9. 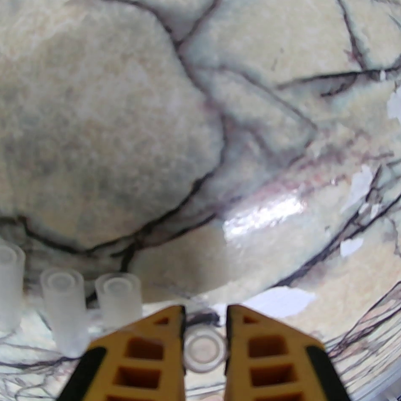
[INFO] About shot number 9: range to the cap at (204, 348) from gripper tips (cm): 2.7
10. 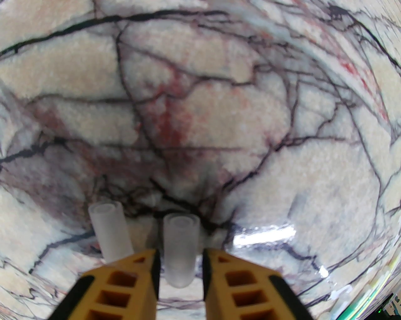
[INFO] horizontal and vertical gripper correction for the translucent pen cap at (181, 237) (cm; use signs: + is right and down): [0.5, -1.4]
